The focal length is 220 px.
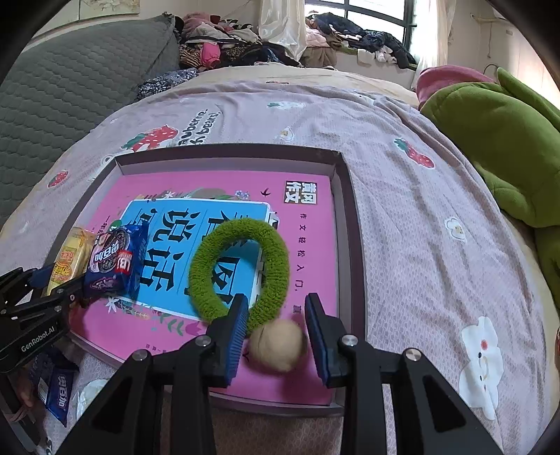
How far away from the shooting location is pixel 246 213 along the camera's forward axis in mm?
189

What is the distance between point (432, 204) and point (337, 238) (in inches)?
5.50

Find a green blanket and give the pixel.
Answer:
(497, 140)

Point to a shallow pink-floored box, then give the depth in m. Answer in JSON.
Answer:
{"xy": [345, 224], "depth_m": 0.168}

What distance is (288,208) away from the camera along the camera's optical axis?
0.628 ft

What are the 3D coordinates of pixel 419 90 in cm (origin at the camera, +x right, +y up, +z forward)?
(41.1, 44.9, 39.6)

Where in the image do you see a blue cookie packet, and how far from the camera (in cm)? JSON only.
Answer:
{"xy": [117, 261], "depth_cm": 12.9}

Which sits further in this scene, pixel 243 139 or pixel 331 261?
pixel 243 139

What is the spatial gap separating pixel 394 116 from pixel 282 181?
14.51 inches

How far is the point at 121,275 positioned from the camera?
126 mm

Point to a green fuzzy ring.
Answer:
[240,270]

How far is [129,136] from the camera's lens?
32.0 cm

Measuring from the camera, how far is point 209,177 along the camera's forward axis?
0.718 feet

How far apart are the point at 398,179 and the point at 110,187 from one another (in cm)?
37.6

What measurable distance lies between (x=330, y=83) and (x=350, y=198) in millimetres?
734

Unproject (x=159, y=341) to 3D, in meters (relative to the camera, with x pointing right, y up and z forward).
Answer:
(-0.083, -0.068, 0.123)

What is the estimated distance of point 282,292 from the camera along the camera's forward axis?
13.0cm

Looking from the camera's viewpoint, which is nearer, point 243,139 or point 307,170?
point 307,170

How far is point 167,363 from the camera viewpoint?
0.07m

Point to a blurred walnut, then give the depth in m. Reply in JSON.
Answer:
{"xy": [277, 345], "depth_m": 0.106}

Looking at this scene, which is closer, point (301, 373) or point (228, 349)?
point (228, 349)

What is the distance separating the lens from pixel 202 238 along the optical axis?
0.570 ft
